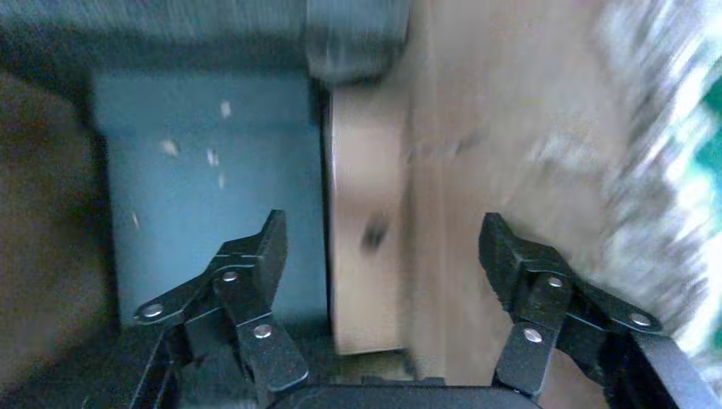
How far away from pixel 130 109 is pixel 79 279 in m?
0.145

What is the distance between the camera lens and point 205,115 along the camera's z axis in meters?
0.278

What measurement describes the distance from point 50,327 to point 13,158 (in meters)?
0.125

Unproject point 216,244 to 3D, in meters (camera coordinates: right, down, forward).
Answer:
(-0.120, 0.029, 0.303)

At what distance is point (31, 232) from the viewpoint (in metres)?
0.261

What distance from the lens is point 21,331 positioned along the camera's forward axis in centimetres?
25.2

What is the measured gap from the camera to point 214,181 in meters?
0.298

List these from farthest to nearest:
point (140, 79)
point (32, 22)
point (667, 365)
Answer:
point (140, 79) → point (32, 22) → point (667, 365)

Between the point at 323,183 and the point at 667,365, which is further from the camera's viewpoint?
the point at 323,183

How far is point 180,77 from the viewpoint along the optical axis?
27.0cm

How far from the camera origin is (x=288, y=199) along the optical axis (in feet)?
1.018

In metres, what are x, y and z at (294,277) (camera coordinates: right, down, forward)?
(-0.060, 0.059, 0.322)

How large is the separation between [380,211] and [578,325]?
215mm

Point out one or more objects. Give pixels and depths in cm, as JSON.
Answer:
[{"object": "cardboard box", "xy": [368, 230], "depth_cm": 30.9}]

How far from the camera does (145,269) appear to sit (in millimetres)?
296

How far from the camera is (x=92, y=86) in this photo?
0.855ft

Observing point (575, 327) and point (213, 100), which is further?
point (213, 100)

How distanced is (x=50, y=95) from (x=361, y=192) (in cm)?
24.5
